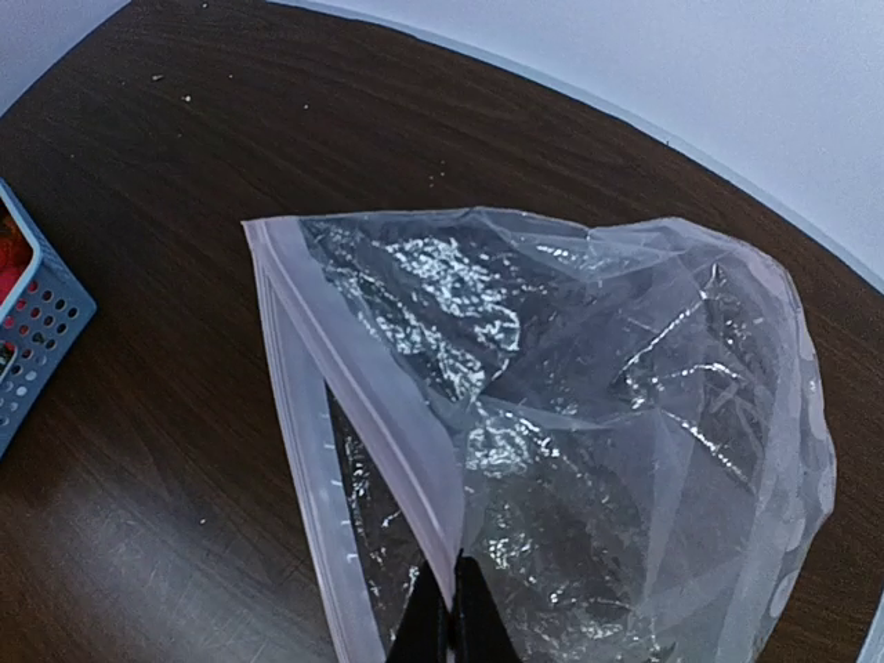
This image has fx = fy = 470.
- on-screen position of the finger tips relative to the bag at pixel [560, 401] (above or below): below
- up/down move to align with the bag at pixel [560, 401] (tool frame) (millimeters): 65 down
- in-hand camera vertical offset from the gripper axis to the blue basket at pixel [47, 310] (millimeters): 4 up
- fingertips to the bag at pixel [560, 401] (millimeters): 197
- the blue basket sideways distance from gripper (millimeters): 273 left
